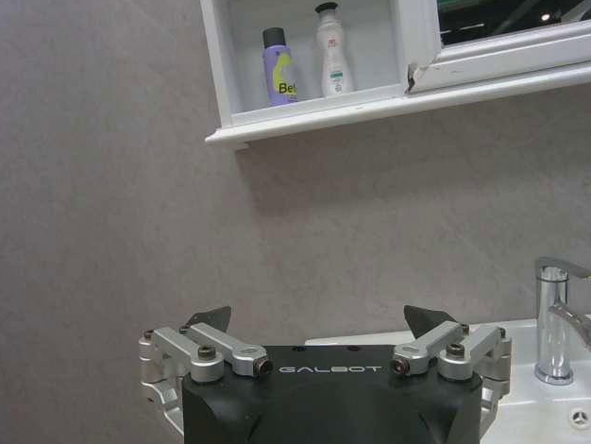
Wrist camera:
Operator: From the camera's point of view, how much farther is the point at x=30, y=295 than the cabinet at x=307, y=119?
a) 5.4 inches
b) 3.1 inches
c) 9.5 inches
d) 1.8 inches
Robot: c) 9.5 inches
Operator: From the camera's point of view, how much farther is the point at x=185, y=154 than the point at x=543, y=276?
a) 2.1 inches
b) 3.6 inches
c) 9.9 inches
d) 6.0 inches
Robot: d) 6.0 inches
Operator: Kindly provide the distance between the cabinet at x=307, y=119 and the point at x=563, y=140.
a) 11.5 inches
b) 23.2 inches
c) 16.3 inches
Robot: c) 16.3 inches
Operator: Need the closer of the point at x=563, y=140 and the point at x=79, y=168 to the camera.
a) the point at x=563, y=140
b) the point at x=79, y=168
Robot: a) the point at x=563, y=140
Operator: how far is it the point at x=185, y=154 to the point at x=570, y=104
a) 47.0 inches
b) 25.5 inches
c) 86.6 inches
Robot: b) 25.5 inches
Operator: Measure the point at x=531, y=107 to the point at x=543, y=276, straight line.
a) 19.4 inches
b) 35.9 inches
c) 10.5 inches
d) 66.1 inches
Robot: c) 10.5 inches
